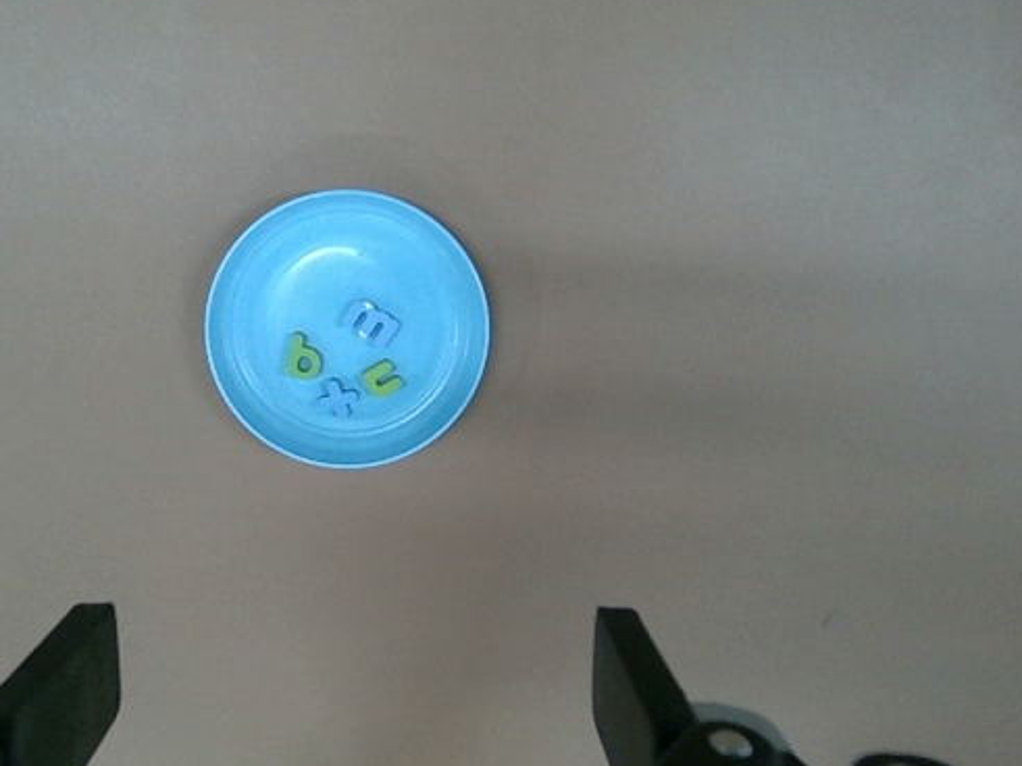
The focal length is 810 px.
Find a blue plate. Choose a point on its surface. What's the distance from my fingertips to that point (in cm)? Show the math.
Where the fingertips would meet: pixel (355, 653), depth ≈ 16.4 cm
Blue plate: pixel (346, 313), depth ≈ 58.6 cm
Ahead = object depth - fingertip depth = 58.6 - 16.4 = 42.2 cm
Right of the fingertips ≈ -3.3 cm
Down from the fingertips ≈ -8.8 cm
Distance = sqrt(ahead^2 + right^2 + down^2) = sqrt(42.2^2 + (-3.3)^2 + (-8.8)^2) = 43.2 cm
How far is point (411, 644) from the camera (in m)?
0.652
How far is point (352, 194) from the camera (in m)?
0.549
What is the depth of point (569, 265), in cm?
59.4
